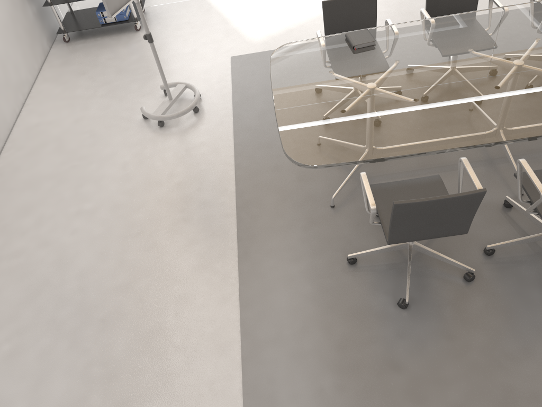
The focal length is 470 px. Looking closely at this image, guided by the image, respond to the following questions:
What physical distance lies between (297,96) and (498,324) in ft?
5.69

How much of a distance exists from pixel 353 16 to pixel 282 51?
76 cm

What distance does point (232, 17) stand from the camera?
535 cm

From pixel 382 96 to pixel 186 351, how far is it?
1882mm

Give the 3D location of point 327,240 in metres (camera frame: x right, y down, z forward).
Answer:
(0.37, 0.24, 3.05)

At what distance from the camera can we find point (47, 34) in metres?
5.40

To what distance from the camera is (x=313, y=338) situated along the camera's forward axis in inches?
103

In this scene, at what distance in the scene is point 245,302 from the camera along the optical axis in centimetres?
282

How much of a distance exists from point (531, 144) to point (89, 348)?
129 inches

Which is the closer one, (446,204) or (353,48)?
(446,204)

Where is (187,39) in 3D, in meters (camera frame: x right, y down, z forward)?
(-0.91, -1.79, 5.14)

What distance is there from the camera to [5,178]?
154 inches

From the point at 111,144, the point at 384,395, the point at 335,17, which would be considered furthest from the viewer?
the point at 111,144

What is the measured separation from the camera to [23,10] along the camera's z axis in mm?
4930

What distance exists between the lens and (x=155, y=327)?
2787 millimetres

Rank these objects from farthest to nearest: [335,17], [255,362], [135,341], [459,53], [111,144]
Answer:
[111,144] → [335,17] → [459,53] → [135,341] → [255,362]

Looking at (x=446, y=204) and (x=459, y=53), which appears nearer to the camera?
(x=446, y=204)

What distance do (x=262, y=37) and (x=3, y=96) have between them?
258 centimetres

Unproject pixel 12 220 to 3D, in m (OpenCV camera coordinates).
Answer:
(-1.96, 0.13, 3.57)

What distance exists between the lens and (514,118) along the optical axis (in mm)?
2533

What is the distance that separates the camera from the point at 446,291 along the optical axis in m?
2.69

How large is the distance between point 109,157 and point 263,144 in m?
1.31

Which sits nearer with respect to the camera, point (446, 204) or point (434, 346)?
point (446, 204)
